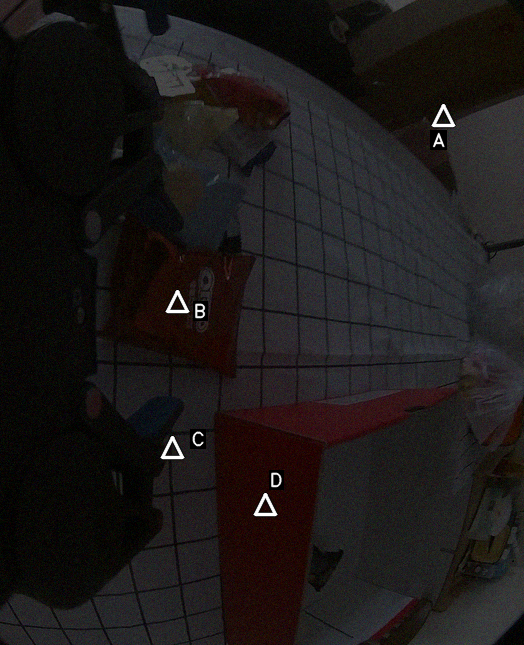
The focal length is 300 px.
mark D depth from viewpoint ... 6 inches
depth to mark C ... 7 inches
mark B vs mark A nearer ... Mark B
